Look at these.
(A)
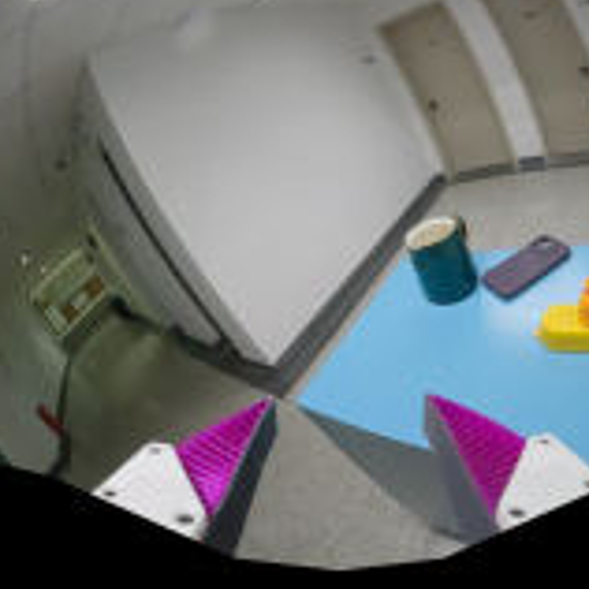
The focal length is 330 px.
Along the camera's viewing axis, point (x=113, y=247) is 3.09 m out.
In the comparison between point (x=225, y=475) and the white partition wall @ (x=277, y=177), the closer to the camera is point (x=225, y=475).
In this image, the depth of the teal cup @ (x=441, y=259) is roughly 0.45 m.
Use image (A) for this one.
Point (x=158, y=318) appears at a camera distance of 3.84 m.
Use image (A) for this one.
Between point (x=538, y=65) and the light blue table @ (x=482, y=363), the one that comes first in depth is the light blue table @ (x=482, y=363).
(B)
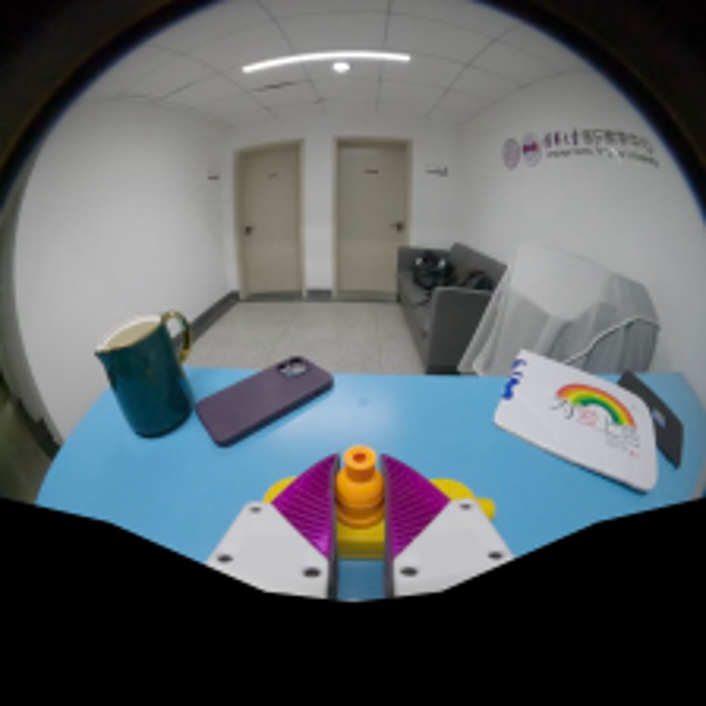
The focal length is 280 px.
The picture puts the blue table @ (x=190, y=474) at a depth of 0.21 m.
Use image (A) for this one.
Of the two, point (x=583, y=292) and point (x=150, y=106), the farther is point (x=150, y=106).
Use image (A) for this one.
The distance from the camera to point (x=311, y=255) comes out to 2.29 m.
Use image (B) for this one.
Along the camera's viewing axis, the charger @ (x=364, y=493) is 0.13 m out.
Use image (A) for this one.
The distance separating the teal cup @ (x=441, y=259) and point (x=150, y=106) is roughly 1.90 m.
